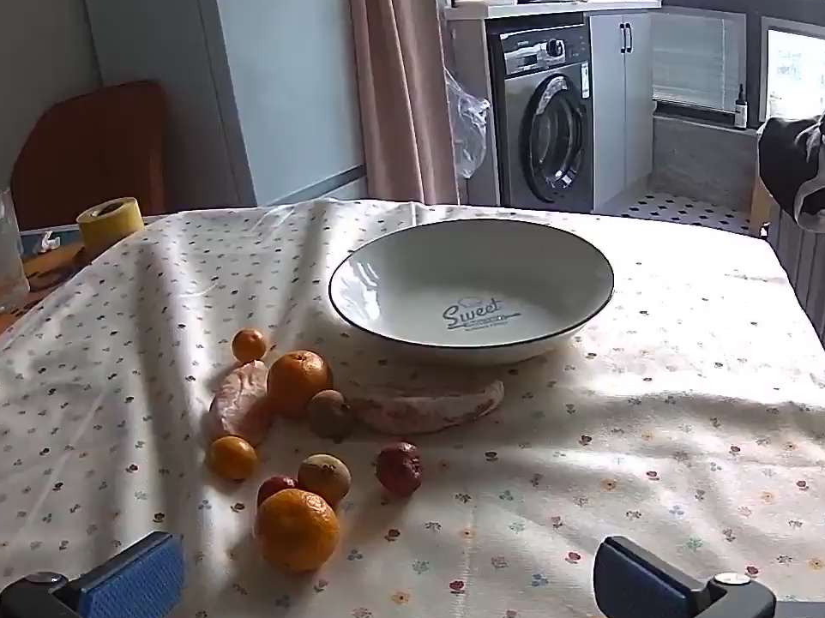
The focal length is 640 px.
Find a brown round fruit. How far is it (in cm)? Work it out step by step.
Pixel: (398, 460)
Edge pixels: (398, 442), (398, 495)
Size in the image = 495 - 442 = 53 px
Physical size ≈ 2.7 cm
Depth = focal length · physical size / size in the image = 640 · 2.7 / 53 = 32.6 cm
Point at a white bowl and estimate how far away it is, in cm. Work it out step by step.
Pixel: (460, 290)
Edge pixels: (329, 291), (611, 291)
Size in the image = 611 - 329 = 282 px
Physical size ≈ 19.7 cm
Depth = focal length · physical size / size in the image = 640 · 19.7 / 282 = 44.7 cm
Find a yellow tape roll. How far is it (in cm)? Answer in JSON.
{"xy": [111, 220], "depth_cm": 68.5}
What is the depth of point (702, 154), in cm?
244.4
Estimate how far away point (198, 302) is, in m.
0.54
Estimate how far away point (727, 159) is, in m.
2.36
